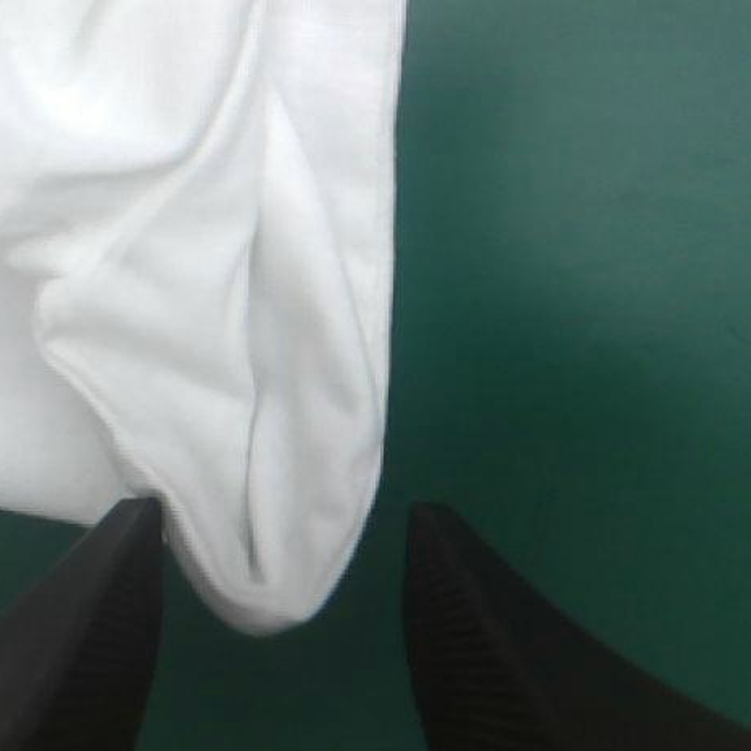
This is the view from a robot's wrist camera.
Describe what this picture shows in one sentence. A piece of white cloth with folds in it lies on a dark green surface, with two black gripper fingers at the bottom of the view.
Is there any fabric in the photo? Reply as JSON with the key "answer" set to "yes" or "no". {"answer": "yes"}
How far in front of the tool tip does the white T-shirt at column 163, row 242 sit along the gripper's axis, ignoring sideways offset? 0.012 m
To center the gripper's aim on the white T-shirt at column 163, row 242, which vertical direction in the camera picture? Up
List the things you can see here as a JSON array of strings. ["white cloth", "dark green surface", "left black gripper finger", "right black gripper finger"]
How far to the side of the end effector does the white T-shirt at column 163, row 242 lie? Left 0.018 m
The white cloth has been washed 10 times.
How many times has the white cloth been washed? The white cloth has been washed 10 times.
